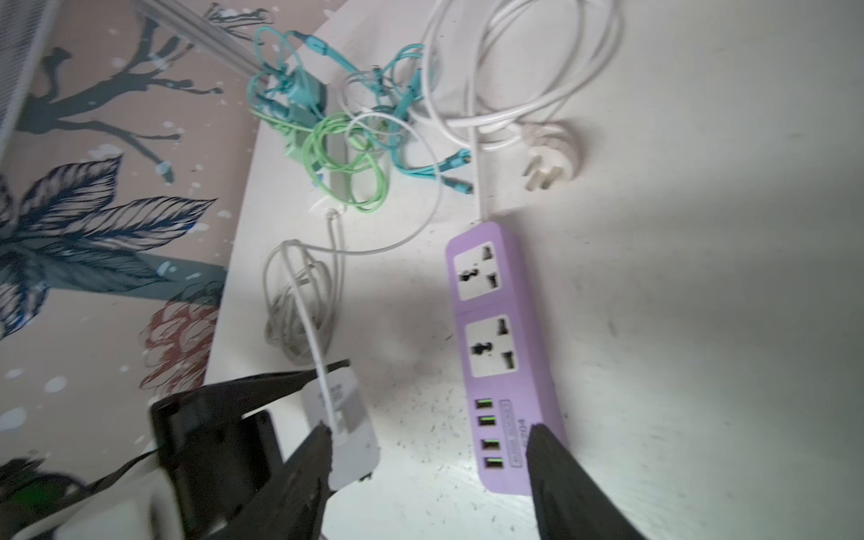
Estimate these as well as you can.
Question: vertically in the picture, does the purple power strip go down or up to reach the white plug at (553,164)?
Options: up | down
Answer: up

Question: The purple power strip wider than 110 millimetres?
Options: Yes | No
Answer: No

